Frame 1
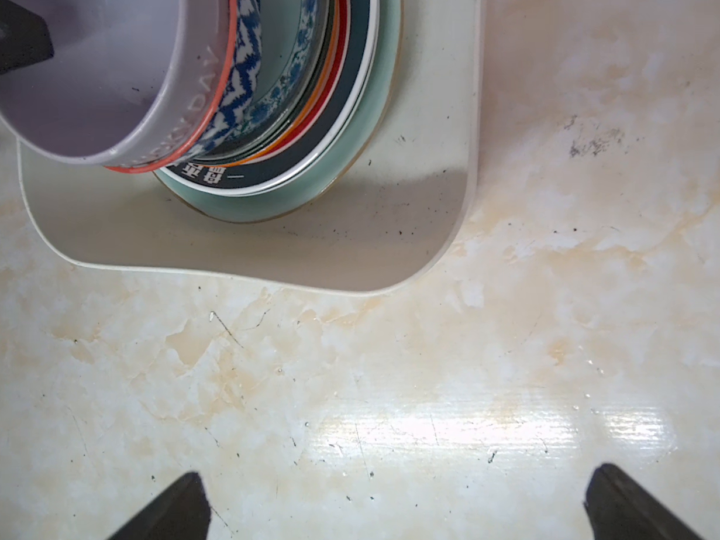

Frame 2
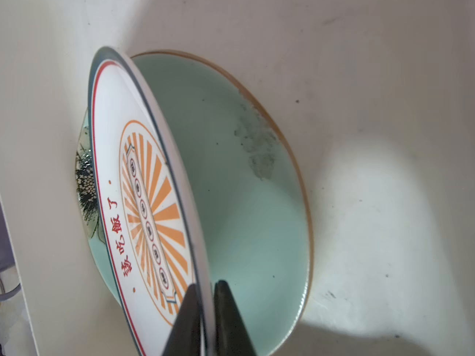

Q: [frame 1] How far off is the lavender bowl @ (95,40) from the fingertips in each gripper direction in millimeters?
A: left 139 millimetres, then up 93 millimetres, then forward 147 millimetres
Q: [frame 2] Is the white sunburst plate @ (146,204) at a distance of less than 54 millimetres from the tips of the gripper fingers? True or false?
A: false
